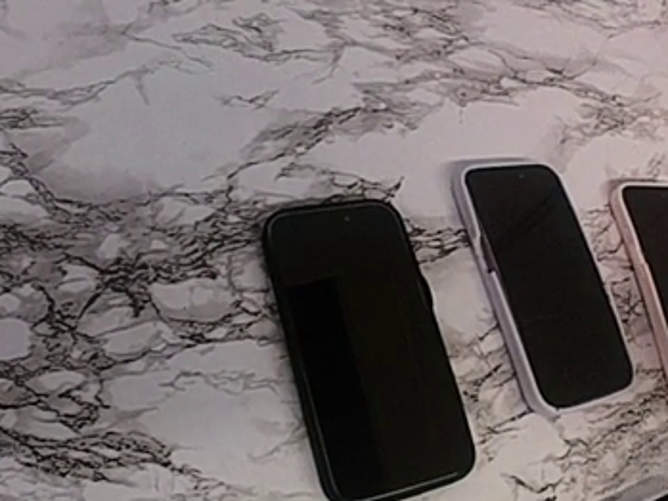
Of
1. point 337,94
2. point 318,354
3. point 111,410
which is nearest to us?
point 111,410

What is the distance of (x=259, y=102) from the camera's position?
1.206ft

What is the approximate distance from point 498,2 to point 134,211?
333mm

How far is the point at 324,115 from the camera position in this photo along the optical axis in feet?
1.232

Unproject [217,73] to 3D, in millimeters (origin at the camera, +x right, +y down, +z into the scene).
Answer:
(-69, -105, 370)

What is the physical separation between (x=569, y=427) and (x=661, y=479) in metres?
0.072

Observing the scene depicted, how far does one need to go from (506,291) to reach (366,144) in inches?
4.61

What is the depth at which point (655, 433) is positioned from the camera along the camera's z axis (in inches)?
13.33

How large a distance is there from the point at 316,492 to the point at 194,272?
0.120m

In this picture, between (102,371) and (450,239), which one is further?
(450,239)

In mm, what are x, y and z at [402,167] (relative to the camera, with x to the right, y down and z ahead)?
(40, -48, 373)

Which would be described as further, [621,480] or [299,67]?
[299,67]

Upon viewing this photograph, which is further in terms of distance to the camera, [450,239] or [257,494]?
[450,239]

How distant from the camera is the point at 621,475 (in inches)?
12.63

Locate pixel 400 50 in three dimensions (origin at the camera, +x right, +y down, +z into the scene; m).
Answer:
(0.045, -0.134, 0.419)

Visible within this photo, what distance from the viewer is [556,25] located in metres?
0.485

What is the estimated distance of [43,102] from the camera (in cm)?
33.1

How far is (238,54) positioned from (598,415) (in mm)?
300

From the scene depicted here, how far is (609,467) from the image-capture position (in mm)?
321

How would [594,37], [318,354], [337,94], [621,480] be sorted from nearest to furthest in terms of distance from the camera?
[318,354] → [621,480] → [337,94] → [594,37]

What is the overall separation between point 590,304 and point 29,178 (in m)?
0.314

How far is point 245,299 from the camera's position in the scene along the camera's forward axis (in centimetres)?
31.1

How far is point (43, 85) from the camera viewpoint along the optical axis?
1.100 feet
